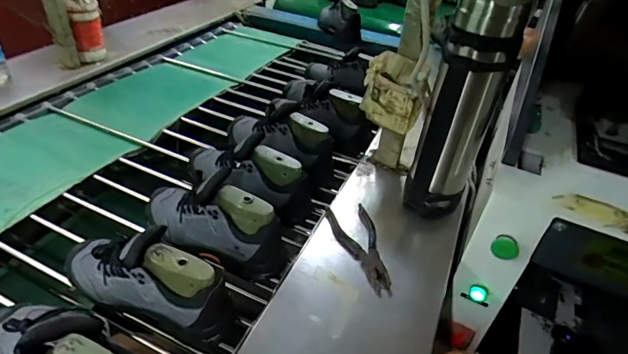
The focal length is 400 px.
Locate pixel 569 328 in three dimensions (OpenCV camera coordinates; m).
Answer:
(0.582, 0.345, 0.917)

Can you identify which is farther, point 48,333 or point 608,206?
point 608,206

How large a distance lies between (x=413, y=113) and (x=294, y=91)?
1.575 feet

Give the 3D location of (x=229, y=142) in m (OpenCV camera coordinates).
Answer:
(-0.202, -0.082, 0.967)

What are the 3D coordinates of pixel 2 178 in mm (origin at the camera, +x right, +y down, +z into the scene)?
(-650, 2, 840)

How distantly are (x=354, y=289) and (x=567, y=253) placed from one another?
0.328 meters

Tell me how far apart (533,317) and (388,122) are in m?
0.588

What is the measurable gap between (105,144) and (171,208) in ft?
1.274

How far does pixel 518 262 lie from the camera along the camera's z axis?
0.669 metres

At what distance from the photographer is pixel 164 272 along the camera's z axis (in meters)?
0.541

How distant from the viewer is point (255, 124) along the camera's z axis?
93.6 centimetres

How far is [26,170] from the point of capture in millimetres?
860

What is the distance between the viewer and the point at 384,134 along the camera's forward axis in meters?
0.866

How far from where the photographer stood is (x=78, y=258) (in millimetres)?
611

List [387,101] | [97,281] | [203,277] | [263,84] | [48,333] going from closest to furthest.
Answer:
[48,333] → [203,277] → [97,281] → [387,101] → [263,84]

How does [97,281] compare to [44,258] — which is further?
[44,258]

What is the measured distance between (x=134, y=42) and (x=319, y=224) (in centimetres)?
108.9

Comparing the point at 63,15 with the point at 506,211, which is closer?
the point at 506,211

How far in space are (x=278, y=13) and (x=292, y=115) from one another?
51.98 inches

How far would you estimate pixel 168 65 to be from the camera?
4.586 ft

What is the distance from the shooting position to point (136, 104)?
123.9 centimetres

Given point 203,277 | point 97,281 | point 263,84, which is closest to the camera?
point 203,277

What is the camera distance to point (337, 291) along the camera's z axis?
0.626 m
